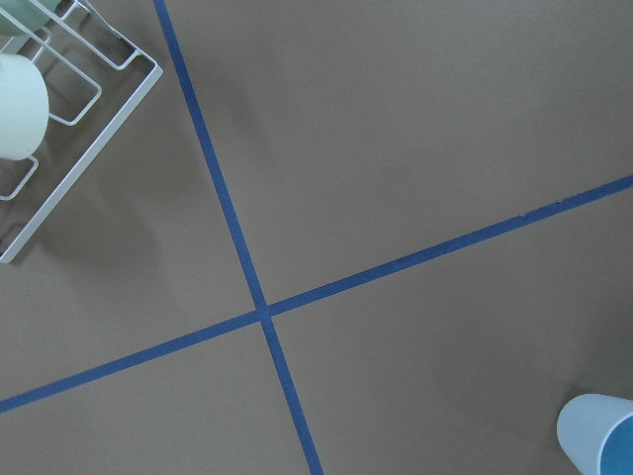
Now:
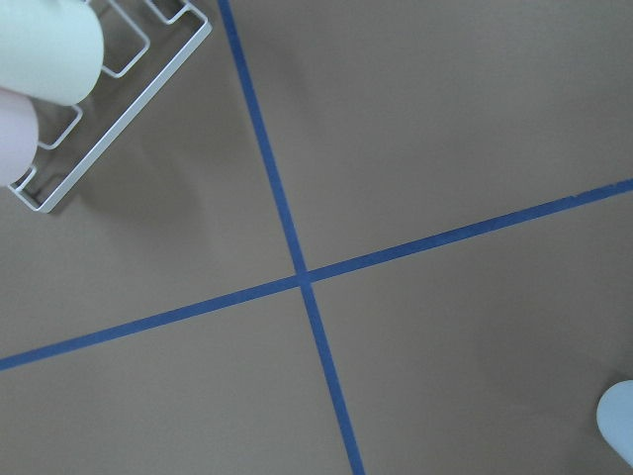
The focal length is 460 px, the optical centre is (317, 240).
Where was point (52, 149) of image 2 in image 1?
[10, 200]
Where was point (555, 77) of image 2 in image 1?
[496, 102]
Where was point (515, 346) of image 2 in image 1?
[474, 367]
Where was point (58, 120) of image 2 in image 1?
[17, 170]
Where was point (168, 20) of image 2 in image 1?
[119, 66]
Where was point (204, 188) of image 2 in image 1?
[162, 229]
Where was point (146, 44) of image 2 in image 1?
[98, 91]
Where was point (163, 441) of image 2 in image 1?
out of view
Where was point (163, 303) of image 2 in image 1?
[127, 345]
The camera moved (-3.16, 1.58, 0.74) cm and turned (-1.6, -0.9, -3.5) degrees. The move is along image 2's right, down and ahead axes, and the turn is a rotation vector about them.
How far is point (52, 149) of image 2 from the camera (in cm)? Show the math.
Match in image 1: (10, 200)
Lens distortion: small
With the camera's turn undone = (10, 200) rotated by (1.6, 0.9, 3.5) degrees = (23, 169)
Disparity in x = 23 − 52 = -29 px
Pixels from centre = 23 − 317 = -294 px
Depth = (focal length × move right − pixels from centre × move ahead) ÷ disparity = (460 × (-3.16) − (-294) × 0.74) ÷ (-29) = (-1453.6 − (-217.56)) ÷ (-29) = -1236.04 ÷ (-29) = 42.6 cm
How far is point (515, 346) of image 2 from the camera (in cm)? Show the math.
Match in image 1: (474, 367)
Lens distortion: small
With the camera's turn undone = (474, 367) rotated by (1.6, 0.9, 3.5) degrees = (473, 363)
Disparity in x = 473 − 515 = -42 px
Pixels from centre = 473 − 317 = 156 px
Depth = (focal length × move right − pixels from centre × move ahead) ÷ disparity = (460 × (-3.16) − 156 × 0.74) ÷ (-42) = (-1453.6 − 115.44) ÷ (-42) = -1569.04 ÷ (-42) = 37.4 cm
